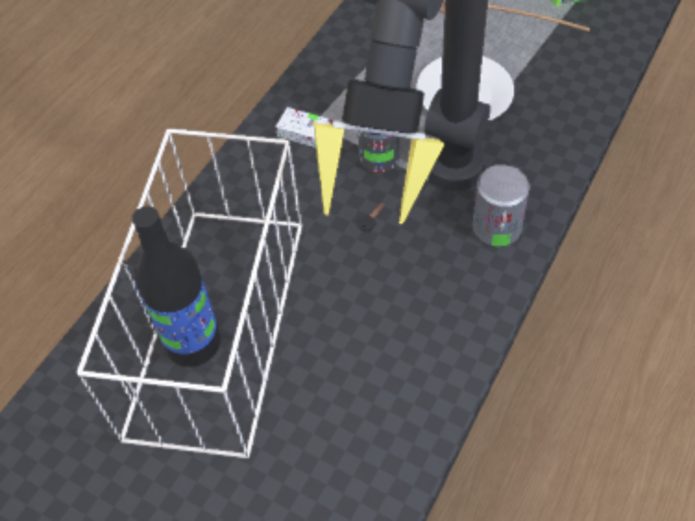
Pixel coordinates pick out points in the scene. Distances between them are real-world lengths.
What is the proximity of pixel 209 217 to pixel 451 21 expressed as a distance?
49.2cm

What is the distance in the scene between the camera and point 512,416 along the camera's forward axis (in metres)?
2.018

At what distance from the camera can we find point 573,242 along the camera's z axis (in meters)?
2.254

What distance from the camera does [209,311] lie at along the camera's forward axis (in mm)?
1200

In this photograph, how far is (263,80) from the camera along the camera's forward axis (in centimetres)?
260.7

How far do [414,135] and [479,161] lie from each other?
402 millimetres

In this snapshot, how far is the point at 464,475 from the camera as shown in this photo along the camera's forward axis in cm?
195.4

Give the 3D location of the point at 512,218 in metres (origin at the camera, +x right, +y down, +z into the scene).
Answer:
(0.237, -0.059, 1.278)

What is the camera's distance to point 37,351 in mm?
2164

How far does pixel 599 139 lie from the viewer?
56.71 inches

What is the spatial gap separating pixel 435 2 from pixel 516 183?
0.390 meters

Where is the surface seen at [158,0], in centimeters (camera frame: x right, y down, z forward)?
(-59.9, -82.1, 281.5)

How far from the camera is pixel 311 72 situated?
1549mm
